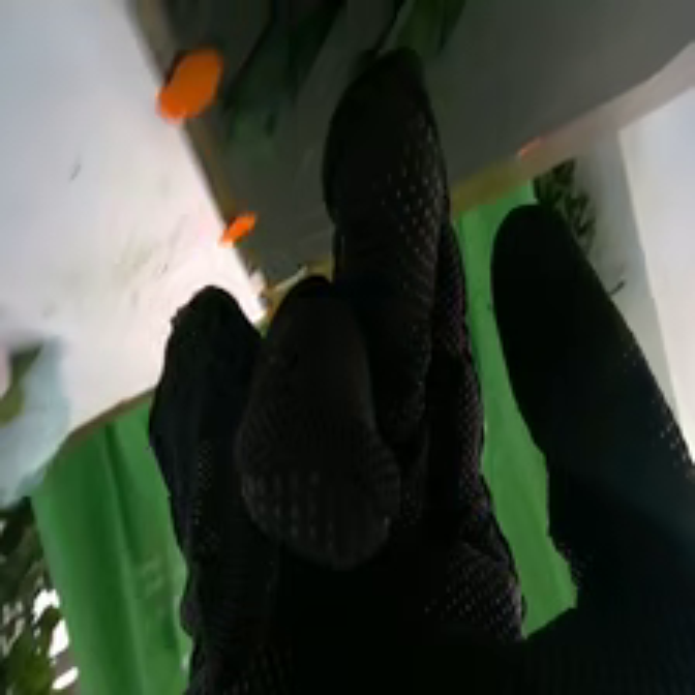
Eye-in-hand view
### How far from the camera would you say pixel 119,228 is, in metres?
0.142

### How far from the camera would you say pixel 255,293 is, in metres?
0.282

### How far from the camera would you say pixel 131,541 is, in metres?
1.143

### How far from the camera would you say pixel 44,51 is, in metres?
0.083

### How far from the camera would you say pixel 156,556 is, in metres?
1.138

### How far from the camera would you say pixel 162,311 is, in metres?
0.226

